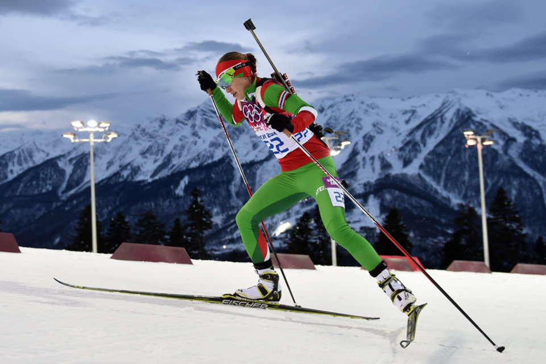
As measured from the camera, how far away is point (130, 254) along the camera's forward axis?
25.3 ft

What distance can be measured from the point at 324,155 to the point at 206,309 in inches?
52.8

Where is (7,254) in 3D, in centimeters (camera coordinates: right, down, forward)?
(-325, 89, 620)

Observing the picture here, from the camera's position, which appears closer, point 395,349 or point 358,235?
point 395,349

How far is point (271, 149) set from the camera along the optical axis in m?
3.78

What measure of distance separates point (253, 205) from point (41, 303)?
149cm

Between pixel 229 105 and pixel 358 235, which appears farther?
pixel 229 105

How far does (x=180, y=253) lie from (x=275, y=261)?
260cm

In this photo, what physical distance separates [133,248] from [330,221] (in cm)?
534

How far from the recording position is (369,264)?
9.86 ft

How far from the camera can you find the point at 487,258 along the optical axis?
19.0 meters

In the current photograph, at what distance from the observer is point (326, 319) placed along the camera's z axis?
3055 mm

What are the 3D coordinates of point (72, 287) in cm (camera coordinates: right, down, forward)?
(-141, 74, 357)

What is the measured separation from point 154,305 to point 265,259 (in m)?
0.98

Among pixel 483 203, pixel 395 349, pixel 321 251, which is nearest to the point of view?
pixel 395 349

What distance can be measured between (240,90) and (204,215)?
178ft

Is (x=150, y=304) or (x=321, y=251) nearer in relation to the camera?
(x=150, y=304)

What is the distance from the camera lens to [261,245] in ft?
12.2

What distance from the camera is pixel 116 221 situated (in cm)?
5928

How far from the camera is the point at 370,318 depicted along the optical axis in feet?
10.4

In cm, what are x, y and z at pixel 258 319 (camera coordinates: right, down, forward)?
(-8, 78, 288)

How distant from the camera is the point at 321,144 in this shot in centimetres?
369

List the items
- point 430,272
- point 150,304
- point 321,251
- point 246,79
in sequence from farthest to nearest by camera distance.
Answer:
point 321,251 > point 430,272 > point 246,79 > point 150,304
